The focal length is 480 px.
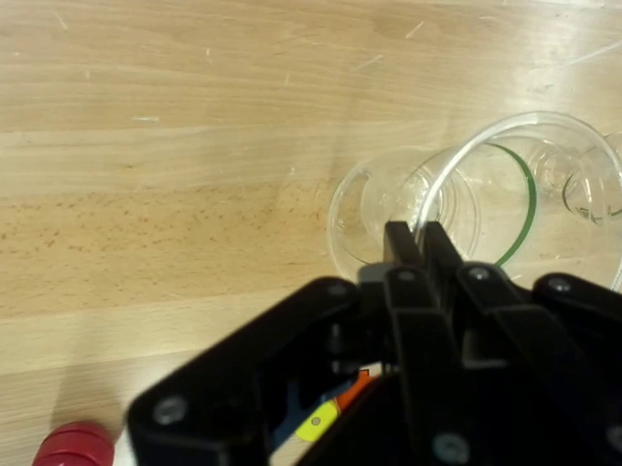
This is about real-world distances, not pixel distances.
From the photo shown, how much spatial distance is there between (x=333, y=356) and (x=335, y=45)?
0.28 meters

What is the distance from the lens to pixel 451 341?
9.1 centimetres

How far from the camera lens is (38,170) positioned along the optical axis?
1.109ft

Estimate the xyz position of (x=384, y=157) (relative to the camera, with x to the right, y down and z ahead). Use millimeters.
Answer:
(57, -58, 363)

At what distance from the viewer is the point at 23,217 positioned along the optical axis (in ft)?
1.12

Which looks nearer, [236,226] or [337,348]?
[337,348]

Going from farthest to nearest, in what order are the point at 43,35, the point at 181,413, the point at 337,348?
the point at 43,35
the point at 337,348
the point at 181,413

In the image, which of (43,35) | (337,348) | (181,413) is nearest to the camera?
(181,413)

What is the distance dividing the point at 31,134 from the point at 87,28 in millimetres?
80

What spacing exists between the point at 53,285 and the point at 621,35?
0.48m

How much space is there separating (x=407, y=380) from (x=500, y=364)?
0.03 meters

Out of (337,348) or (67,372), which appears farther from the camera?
(67,372)

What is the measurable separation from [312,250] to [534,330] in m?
0.28

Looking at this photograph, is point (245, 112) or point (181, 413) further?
point (245, 112)

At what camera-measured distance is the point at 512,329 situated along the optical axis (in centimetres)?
9.4

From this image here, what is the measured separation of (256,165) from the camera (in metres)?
0.35

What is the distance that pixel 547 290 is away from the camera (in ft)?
0.38

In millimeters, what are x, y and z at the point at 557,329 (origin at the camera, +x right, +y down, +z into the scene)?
(50, 20, 93)

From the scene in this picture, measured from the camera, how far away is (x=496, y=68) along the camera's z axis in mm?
365

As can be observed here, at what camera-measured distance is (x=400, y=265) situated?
0.13 m

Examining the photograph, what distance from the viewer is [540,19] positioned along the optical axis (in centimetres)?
36.4

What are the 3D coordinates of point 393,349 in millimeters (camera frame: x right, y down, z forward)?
(16, 23, 91)

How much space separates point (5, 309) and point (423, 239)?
0.32 metres
